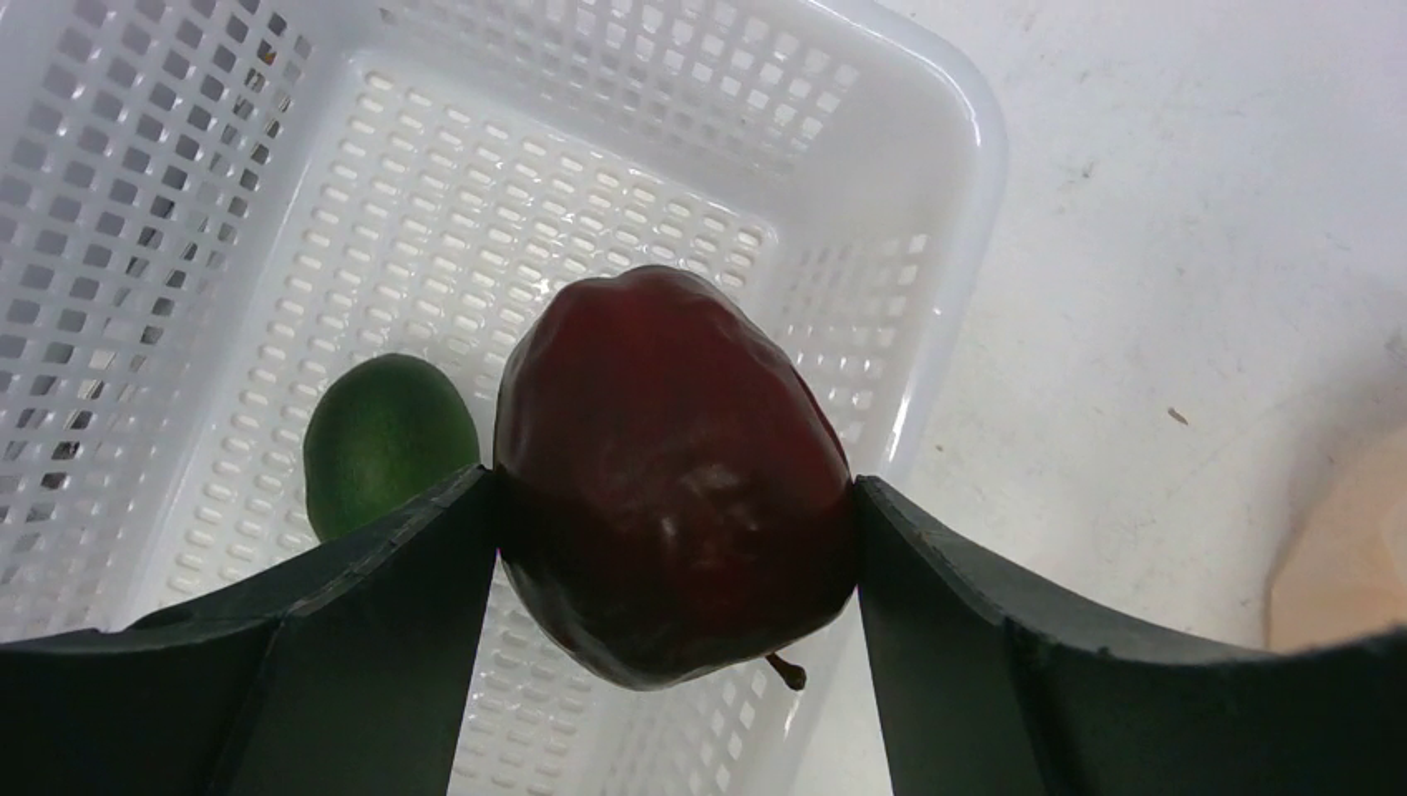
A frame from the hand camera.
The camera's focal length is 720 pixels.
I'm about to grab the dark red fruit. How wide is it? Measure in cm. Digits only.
6.3
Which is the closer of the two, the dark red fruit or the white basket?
dark red fruit
